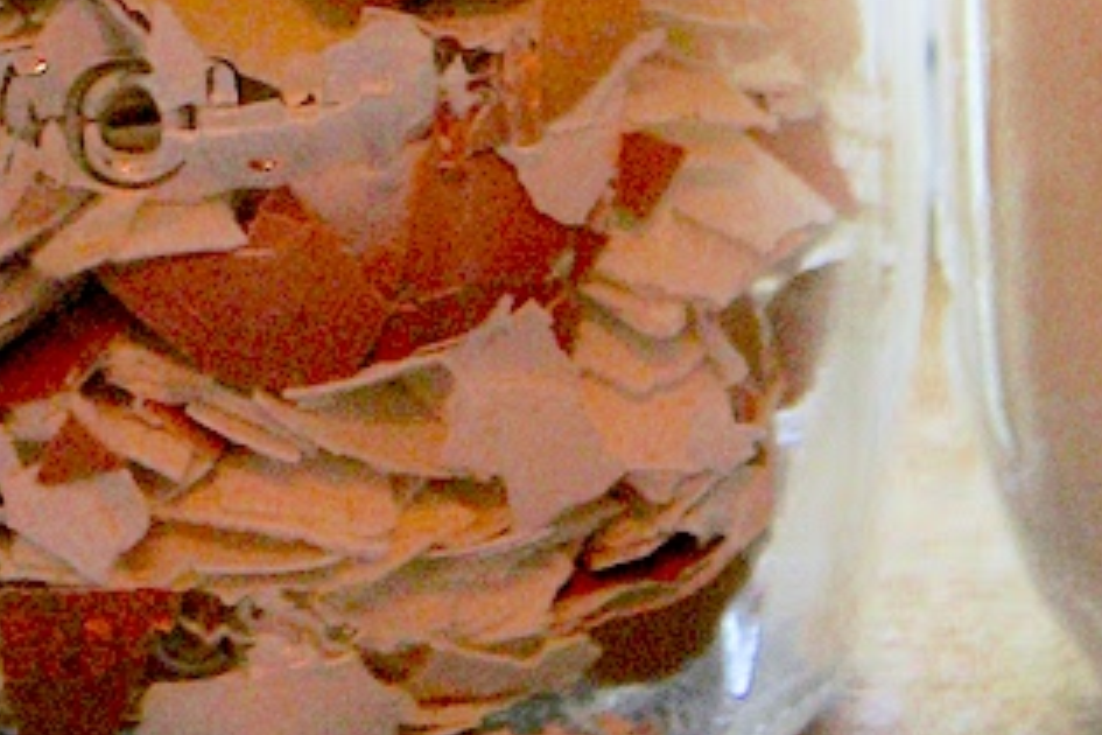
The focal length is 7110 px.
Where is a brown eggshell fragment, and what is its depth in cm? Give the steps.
Position in the image: (264, 302)
Edge pixels: (110, 292), (390, 306)
Span in the image = √((390 − 110)² + (306 − 292)²) = 280 px
True span ≈ 1.5 cm
Distance = focal length × true span ÷ span in the image = 7110 × 1.5 ÷ 280 = 38.1 cm
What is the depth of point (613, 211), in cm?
39.1
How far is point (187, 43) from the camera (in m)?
0.383
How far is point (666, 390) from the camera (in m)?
0.394
